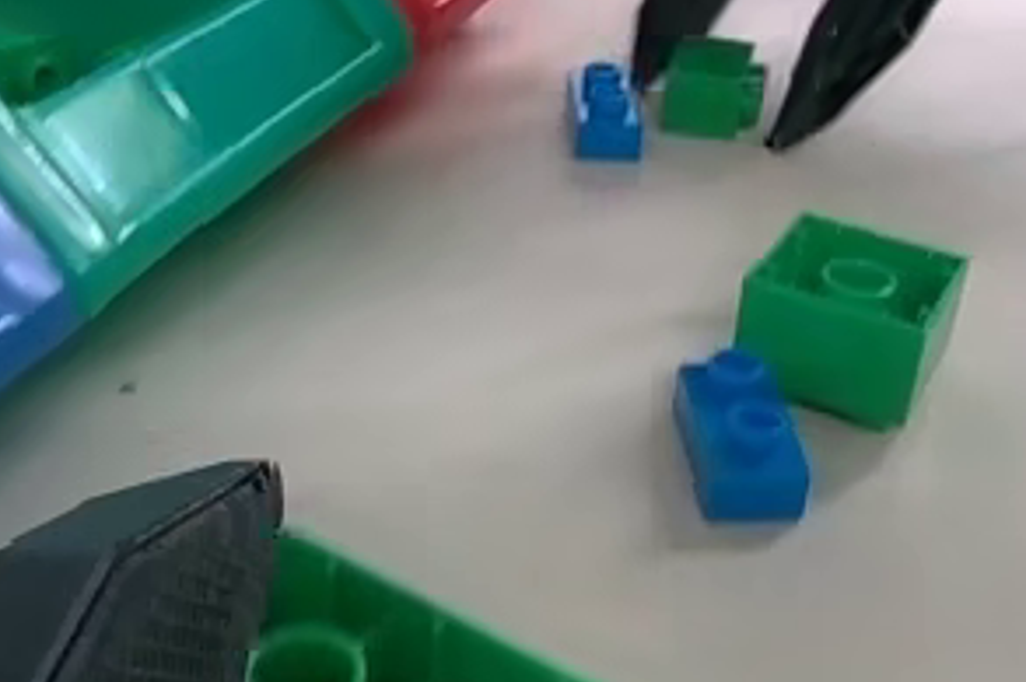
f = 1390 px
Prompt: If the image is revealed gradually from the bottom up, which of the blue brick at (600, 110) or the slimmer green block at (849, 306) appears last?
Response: the blue brick

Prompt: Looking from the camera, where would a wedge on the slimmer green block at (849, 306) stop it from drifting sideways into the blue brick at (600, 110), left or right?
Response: left

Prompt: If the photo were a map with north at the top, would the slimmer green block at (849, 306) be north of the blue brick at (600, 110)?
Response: no

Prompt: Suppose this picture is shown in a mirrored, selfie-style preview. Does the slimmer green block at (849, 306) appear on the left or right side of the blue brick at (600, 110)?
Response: left

